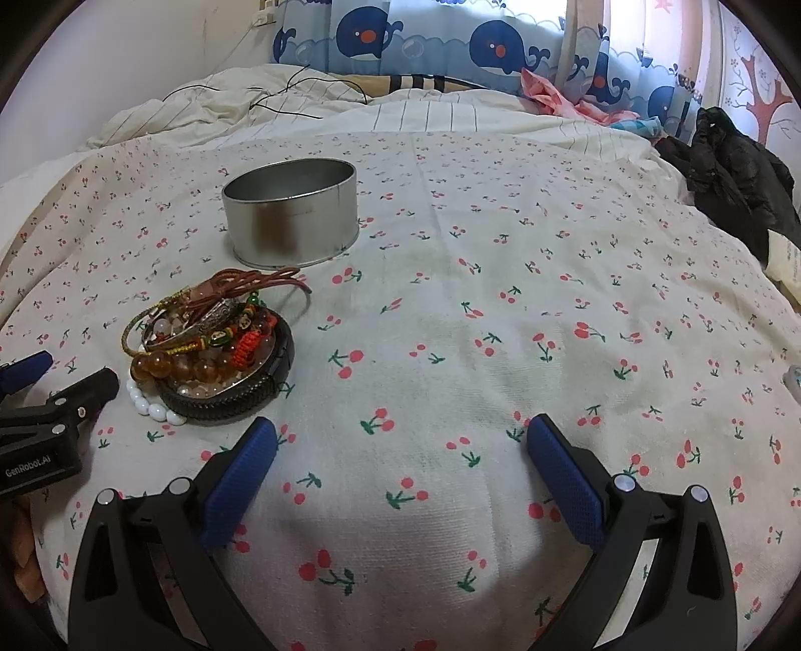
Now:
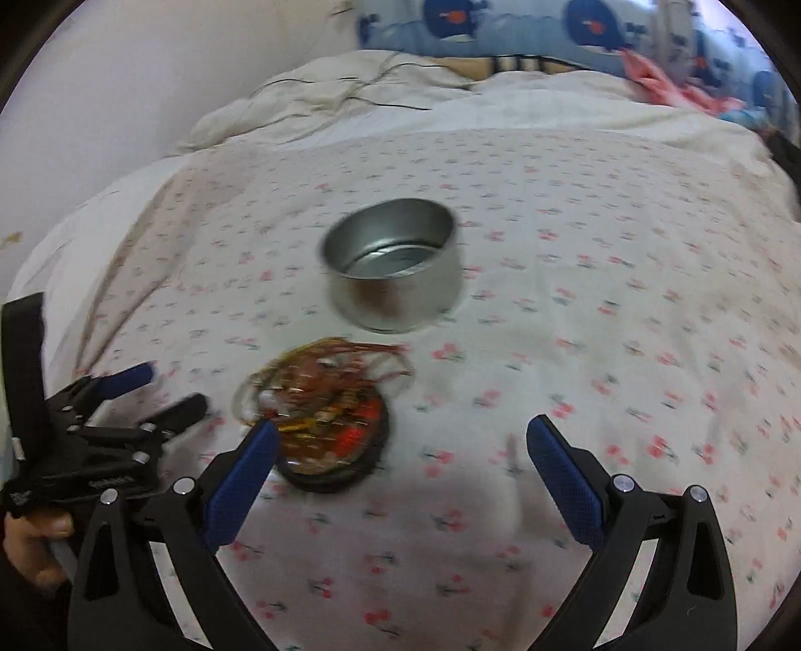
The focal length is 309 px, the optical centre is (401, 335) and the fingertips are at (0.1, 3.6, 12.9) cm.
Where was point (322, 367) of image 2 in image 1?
[218, 289]
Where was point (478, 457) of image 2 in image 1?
[388, 362]
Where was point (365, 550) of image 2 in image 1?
[280, 480]
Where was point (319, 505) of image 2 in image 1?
[218, 436]
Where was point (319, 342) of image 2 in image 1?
[214, 276]
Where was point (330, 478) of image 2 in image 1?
[227, 400]
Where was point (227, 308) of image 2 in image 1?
[123, 274]
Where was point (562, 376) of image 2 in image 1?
[465, 287]
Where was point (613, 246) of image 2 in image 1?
[501, 200]
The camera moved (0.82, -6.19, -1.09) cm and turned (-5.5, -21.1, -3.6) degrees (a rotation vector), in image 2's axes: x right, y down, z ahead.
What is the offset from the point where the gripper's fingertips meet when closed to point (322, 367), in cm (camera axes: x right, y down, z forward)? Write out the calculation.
In image 1: (218, 289)
Lens distortion: noticeable, but triangulation still works here
Without the rotation = (218, 289) rotated by (5.5, 21.1, 3.6) degrees = (351, 259)
Parallax in y = 259 - 367 = -108 px
Pixels from centre = 259 - 335 = -76 px
Depth = (focal length * move down - pixels from centre * move ahead) / parallax = (309 * (-6.19) - (-76) * (-1.09)) / (-108) = (-1912.71 - 82.84) / (-108) = -1995.55 / (-108) = 18.5 cm
Right of the camera ~ -4.9 cm
Down from the camera ~ 2.0 cm
Offset = (right, down, depth) - fingertips = (-4.9, 2.0, 18.5) - (0.1, 3.6, 12.9) = (-5.0, -1.6, 5.6) cm
If I closed now, would that point be between the fingertips? no
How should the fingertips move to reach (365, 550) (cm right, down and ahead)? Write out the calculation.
In image 1: (280, 480)
Lens distortion: too large to triangulate
Depth ~ 11.5 cm
Right of the camera ~ -1.6 cm
Down from the camera ~ 9.8 cm
Offset = (right, down, depth) - fingertips = (-1.6, 9.8, 11.5) - (0.1, 3.6, 12.9) = (-1.7, 6.2, -1.4) cm
If I closed now, would that point be between the fingertips? no
